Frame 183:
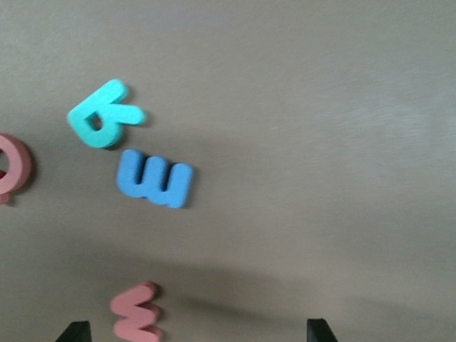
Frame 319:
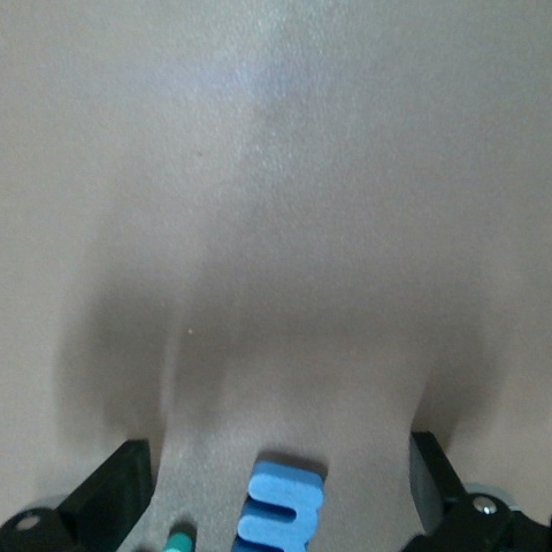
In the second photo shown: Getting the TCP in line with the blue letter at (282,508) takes 0.2 cm to the right and 1.3 cm down.
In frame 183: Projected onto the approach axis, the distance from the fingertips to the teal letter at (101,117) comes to 3.6 cm.
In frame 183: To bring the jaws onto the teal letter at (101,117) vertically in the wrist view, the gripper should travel 9.4 cm up.
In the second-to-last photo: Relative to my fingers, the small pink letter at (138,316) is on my left.
